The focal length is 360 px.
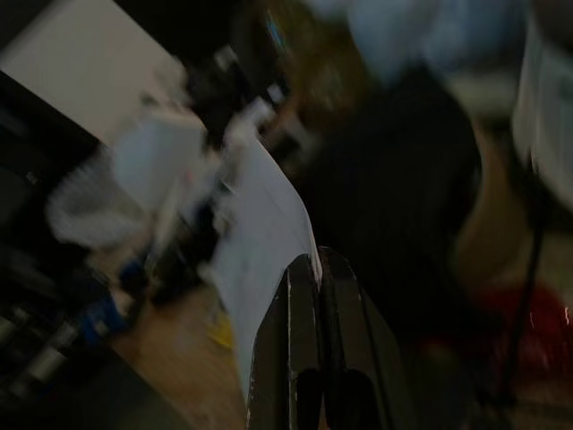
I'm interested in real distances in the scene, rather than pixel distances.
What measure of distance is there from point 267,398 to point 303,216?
0.253ft

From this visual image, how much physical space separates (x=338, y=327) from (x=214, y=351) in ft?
0.663

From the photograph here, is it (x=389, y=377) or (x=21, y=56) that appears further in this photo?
(x=21, y=56)

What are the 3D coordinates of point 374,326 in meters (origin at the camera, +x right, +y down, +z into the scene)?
(0.018, 0.024, 0.074)

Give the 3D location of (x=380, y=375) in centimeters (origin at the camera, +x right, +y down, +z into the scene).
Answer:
(1.7, 2.9, 6.3)

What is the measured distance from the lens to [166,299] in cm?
32.3

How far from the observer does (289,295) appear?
0.271ft

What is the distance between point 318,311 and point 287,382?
0.061 feet

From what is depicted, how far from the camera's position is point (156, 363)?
0.933 ft

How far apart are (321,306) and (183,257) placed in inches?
9.57

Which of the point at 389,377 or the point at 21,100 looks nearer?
the point at 389,377

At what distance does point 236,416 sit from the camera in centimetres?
20.7

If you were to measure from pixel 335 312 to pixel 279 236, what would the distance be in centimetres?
6.7

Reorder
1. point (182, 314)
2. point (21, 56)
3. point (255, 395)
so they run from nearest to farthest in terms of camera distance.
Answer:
1. point (255, 395)
2. point (182, 314)
3. point (21, 56)

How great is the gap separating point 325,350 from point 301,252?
2.09 inches

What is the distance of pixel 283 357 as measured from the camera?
0.220ft

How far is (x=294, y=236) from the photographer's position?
133mm

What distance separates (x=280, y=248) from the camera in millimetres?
135

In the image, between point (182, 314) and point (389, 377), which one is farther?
point (182, 314)

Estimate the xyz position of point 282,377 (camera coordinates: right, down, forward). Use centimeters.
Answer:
(-0.1, 3.0, 6.4)

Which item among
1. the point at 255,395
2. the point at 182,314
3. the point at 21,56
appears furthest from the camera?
the point at 21,56

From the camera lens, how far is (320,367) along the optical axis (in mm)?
67

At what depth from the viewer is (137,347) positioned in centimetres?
31.4
